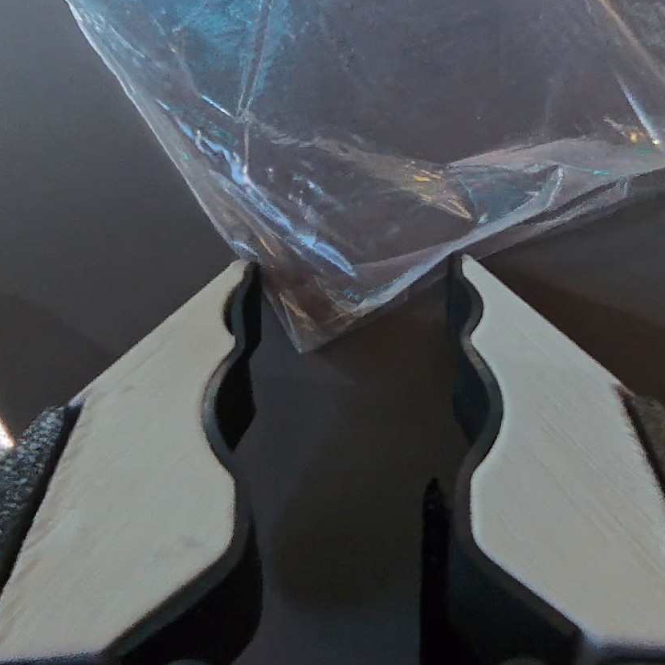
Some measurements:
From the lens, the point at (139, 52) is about 173 mm away.
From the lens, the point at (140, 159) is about 166 mm away.
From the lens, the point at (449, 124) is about 162 mm away.
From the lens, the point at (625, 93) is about 160 mm away.
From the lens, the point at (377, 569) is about 139 mm away.
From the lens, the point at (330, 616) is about 137 mm away.
